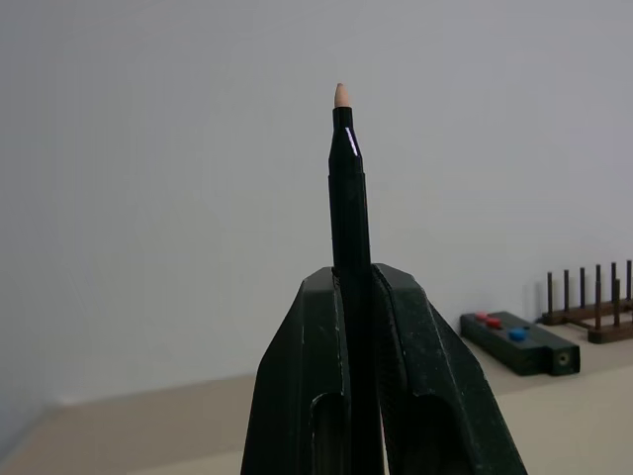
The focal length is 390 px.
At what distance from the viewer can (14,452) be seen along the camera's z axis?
1.461 feet

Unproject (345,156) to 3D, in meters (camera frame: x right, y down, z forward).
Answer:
(0.007, -0.021, 0.098)

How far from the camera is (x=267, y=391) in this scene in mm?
63

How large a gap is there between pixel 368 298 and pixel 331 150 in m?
0.039

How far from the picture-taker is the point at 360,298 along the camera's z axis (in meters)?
0.093

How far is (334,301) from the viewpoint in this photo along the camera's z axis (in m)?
0.077

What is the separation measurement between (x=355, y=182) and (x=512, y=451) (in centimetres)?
6.4

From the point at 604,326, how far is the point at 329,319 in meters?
0.777

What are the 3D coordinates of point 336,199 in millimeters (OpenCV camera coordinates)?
(5, -10, 98)

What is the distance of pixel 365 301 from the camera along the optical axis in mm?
93

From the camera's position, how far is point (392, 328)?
70mm

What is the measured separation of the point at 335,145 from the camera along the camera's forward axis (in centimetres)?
9.9

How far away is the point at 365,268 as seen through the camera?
9.5 centimetres

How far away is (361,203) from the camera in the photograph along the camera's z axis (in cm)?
9.8

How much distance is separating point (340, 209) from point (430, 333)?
0.040 m

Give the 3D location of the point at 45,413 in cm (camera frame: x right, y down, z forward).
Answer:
(-37.0, 23.6, 52.4)

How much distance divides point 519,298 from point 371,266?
0.725m
